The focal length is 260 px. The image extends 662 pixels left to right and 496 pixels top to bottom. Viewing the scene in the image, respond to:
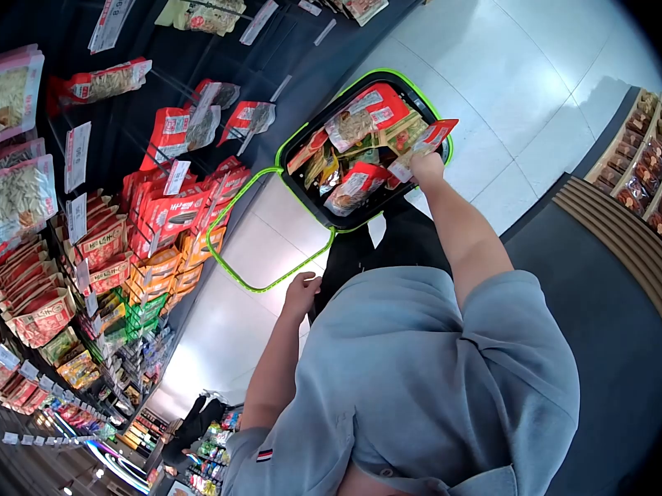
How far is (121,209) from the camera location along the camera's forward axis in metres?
0.637

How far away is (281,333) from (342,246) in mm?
523

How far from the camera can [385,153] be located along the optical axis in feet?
2.501

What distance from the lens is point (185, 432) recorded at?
202.1cm

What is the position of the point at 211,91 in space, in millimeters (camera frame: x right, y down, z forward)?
(-222, -304, 379)

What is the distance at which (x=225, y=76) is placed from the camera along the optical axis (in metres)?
0.778

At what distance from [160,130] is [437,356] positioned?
2.449 ft

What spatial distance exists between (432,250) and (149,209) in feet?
2.605

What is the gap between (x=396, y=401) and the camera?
0.641ft

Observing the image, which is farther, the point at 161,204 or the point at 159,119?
the point at 161,204

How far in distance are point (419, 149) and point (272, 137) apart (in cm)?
70.0

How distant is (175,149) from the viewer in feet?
1.974

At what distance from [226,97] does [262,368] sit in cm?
103.7

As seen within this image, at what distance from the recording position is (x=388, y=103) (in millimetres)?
627

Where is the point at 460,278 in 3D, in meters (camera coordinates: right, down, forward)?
(0.185, 0.043, 0.328)

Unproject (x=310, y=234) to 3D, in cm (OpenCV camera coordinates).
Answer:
(-10.5, -7.3, 133.2)

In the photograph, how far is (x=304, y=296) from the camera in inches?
21.56

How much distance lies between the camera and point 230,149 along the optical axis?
1065 millimetres

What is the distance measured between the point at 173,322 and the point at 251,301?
0.887 m
